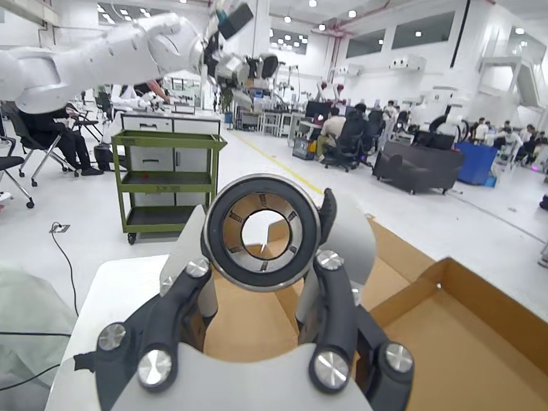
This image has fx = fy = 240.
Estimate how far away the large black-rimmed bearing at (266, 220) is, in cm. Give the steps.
True size: about 5.0 cm
Endpoints: (239, 285), (284, 178)
Size in the image = sqrt((284 - 239)^2 + (285 - 178)^2) = 116 px
Depth = focal length * true size / size in the image = 240 * 5.0 / 116 = 10.3 cm
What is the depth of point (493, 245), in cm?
216.8
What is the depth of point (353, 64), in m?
6.07
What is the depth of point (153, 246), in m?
1.59
